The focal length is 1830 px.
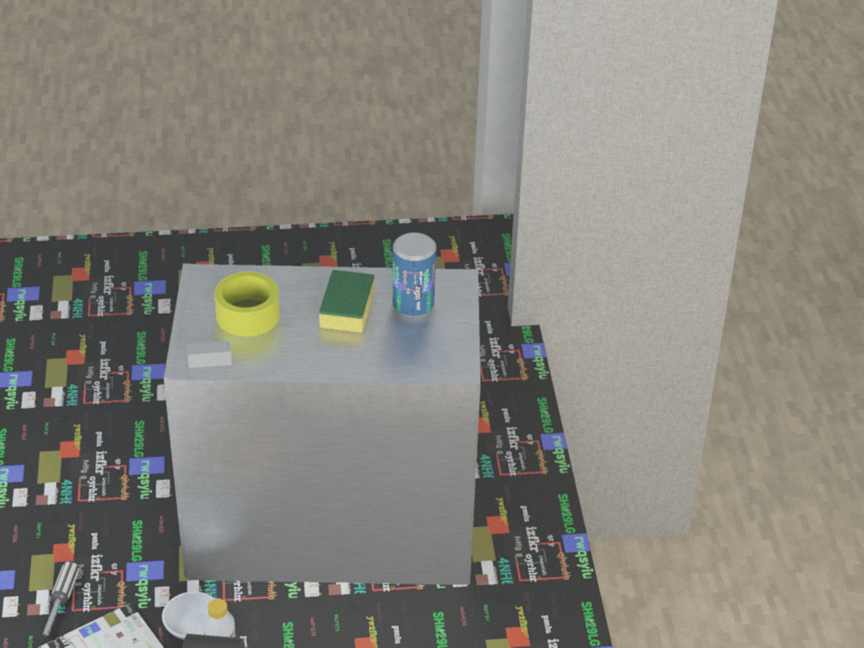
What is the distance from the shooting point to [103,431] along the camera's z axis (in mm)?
3305

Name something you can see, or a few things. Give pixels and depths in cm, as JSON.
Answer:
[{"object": "bowl", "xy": [186, 613], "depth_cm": 298.6}]

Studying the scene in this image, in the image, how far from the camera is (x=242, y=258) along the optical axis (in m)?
3.68

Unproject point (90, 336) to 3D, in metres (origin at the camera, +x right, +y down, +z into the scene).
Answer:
(-0.652, 0.024, 3.498)

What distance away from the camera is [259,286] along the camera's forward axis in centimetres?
286.7

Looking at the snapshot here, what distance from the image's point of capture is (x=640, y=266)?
3.48 metres

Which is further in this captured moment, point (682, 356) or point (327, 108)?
point (327, 108)

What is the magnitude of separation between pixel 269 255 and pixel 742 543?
1217 mm

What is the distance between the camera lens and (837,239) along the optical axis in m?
4.81

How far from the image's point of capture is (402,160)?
503.4 centimetres

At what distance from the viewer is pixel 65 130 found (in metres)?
5.11

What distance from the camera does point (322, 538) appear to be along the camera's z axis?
9.766ft

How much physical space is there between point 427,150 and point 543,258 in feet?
5.52

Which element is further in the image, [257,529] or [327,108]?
[327,108]

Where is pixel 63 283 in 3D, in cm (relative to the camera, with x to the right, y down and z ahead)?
(-72.8, -8.0, 361.5)

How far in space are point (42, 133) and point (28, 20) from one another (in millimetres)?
601

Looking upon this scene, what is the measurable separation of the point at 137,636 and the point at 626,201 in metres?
1.19
